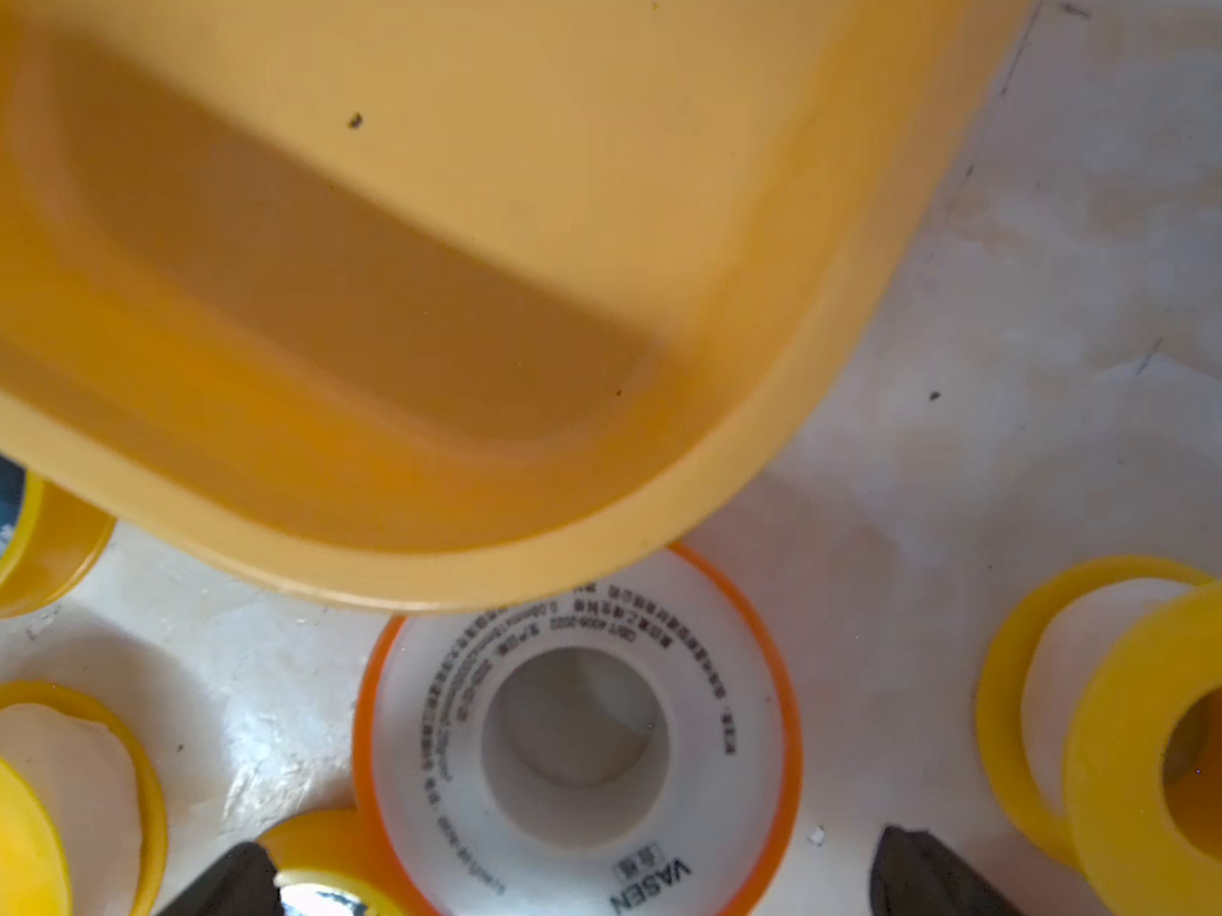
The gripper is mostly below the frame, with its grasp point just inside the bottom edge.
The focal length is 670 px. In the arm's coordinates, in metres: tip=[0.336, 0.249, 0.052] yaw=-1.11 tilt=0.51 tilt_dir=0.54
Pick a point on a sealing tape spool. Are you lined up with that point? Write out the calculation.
Sealing tape spool: pixel (578, 878)
Spot straight below the gripper: (590, 820)
Offset right in the picture ~ -0.001 m
Offset up in the picture ~ -0.007 m
Picture right, in the arm's axes = (cos(yaw), sin(yaw)) = (cos(-1.11), sin(-1.11)) = (0.445, -0.896)
Picture up, in the arm's axes = (-sin(yaw), cos(yaw)) = (0.896, 0.445)
Move = offset right * picture right + offset up * picture up = -0.001 * (0.445, -0.896) + (-0.007) * (0.896, 0.445) = (-0.007, -0.002) m
Goal = tip + move = (0.336, 0.249) + (-0.007, -0.002) = (0.329, 0.247) m
Distance to move = sqrt((-0.007)**2 + (-0.002)**2) = 0.007 m
Lined up (within 0.02 m)? 0.007 < 0.02, so yes
